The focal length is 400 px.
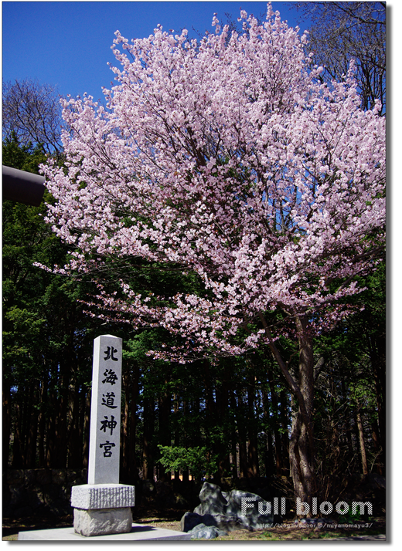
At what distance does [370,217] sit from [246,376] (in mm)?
6074

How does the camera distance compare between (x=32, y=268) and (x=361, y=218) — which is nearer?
(x=361, y=218)

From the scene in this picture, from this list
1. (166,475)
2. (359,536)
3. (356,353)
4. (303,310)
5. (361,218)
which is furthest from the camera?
(166,475)

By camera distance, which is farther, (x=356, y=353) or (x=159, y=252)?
(x=356, y=353)

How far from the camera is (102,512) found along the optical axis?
14.7 ft

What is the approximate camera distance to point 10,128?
12883mm

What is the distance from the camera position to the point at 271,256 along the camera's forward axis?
6.05m

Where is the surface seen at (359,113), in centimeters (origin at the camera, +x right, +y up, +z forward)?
(229, 235, 583)

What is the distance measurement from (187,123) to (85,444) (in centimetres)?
1019

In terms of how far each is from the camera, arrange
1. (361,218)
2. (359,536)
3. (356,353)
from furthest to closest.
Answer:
(356,353) > (361,218) > (359,536)

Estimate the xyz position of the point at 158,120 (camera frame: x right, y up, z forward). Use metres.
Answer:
(-0.74, 2.67, 6.92)

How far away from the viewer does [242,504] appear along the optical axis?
779 cm

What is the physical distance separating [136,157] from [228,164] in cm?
171

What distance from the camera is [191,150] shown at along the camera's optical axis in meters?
7.05

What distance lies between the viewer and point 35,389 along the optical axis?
525 inches

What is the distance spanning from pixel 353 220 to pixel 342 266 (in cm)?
119

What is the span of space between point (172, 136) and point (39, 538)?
234 inches

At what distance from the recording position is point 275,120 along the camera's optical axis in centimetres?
607

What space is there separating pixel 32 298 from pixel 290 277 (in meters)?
7.87

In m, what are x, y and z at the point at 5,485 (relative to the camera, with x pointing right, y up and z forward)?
(-4.91, -5.26, 10.05)

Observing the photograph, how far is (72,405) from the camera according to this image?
13.3m

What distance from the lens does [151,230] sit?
643 centimetres

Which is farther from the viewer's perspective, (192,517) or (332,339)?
(332,339)
